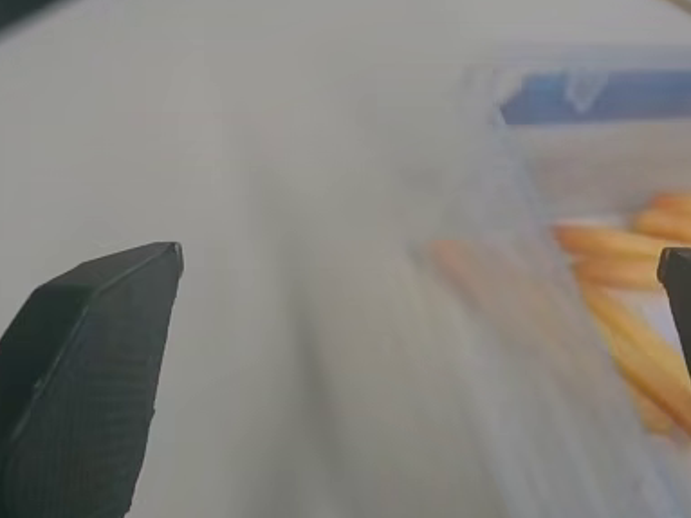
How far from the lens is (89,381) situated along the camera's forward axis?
0.071 m

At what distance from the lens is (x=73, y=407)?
68 millimetres

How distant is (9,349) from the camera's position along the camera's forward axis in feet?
0.223

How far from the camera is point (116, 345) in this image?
7.8cm
